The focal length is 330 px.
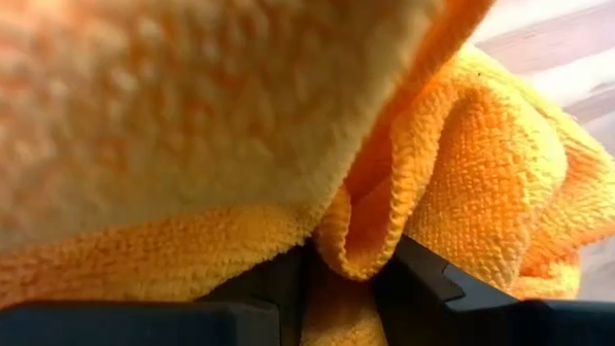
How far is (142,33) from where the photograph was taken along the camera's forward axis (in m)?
0.055

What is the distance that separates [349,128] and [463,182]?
42 millimetres

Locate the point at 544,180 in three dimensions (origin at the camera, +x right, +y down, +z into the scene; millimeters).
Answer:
(59, 2, 82)

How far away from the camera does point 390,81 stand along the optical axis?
63 mm

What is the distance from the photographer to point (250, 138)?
0.062m

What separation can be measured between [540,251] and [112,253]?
109 millimetres

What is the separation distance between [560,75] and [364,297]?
0.215 metres

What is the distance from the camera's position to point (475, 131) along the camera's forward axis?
0.289 feet

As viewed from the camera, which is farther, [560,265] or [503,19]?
[503,19]

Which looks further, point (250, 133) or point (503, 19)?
point (503, 19)

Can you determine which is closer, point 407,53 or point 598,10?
point 407,53

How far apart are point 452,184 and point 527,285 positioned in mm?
40

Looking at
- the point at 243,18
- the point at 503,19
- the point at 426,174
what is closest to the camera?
the point at 243,18

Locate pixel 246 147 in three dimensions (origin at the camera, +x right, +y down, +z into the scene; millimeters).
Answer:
(-11, -5, 63)

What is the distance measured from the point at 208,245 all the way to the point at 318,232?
25 mm

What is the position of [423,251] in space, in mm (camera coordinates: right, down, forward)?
(28, 19, 79)

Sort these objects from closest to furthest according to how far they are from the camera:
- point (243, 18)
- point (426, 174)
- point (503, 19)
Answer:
point (243, 18)
point (426, 174)
point (503, 19)

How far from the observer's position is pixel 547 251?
0.311ft

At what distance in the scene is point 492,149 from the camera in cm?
8.6

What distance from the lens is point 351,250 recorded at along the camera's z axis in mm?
79

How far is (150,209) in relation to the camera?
6.2cm

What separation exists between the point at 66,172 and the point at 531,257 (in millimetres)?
116

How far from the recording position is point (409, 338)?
7.1 centimetres
